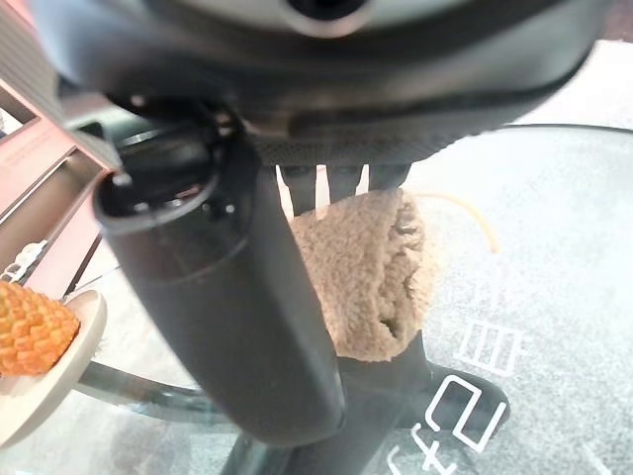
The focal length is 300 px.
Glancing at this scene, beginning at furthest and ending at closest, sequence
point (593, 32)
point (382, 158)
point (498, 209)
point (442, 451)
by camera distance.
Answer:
point (498, 209), point (442, 451), point (382, 158), point (593, 32)

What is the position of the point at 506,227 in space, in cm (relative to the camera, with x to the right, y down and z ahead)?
(10.7, -1.1, 17.0)

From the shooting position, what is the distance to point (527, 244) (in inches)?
6.19

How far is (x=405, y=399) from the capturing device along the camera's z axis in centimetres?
13.7

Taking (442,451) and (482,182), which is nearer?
(442,451)

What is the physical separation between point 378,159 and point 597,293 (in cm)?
13.2

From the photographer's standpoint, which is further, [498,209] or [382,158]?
[498,209]

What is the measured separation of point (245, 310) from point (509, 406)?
0.120 meters

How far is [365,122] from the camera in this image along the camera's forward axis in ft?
0.175

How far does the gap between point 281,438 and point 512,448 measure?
0.088 m

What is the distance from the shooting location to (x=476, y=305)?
15.2cm

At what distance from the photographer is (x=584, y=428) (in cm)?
10.7

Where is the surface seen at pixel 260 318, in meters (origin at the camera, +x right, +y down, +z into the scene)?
(-0.012, 0.015, 0.065)

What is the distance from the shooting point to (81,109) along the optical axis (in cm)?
4.8

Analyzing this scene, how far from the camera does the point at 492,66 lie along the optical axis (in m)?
0.044

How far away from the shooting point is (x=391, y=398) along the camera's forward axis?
0.139m

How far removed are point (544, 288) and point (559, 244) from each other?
0.027m
